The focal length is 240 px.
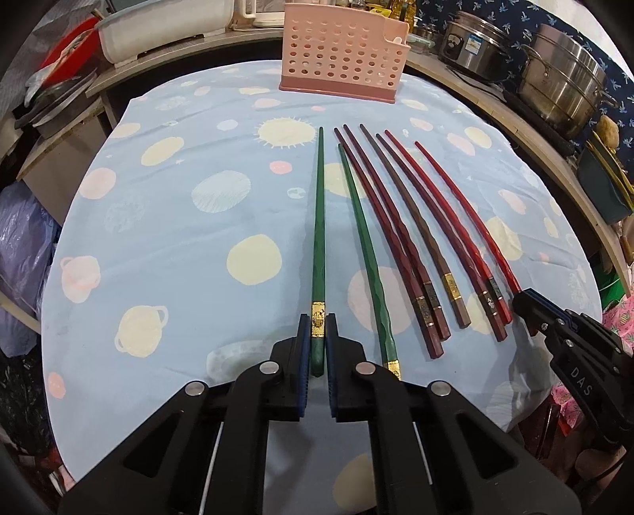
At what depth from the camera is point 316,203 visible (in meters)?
0.179

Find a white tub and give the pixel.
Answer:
[162, 28]

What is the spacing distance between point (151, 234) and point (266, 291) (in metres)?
0.102

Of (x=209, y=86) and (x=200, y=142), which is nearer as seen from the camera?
(x=200, y=142)

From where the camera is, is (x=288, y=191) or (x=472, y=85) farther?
(x=472, y=85)

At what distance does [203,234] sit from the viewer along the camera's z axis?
0.158 metres

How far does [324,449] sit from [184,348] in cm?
9.5

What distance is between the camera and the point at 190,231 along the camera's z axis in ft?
0.519

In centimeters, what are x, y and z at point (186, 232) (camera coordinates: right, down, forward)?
(-9.4, -1.8, 15.7)

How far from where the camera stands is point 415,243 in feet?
0.568

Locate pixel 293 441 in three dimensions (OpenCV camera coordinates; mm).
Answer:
(-12, 95, 99)

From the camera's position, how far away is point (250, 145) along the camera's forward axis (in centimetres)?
21.6

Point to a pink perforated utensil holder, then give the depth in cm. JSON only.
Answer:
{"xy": [343, 52], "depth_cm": 25.1}

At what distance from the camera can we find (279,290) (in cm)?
14.4

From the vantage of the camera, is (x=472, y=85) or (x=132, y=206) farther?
(x=472, y=85)

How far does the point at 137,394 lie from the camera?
0.097 metres

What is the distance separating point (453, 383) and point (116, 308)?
0.737ft

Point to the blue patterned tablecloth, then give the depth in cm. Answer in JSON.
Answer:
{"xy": [178, 246], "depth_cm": 15.1}

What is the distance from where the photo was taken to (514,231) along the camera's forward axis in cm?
19.9

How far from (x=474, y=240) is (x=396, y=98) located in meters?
0.301
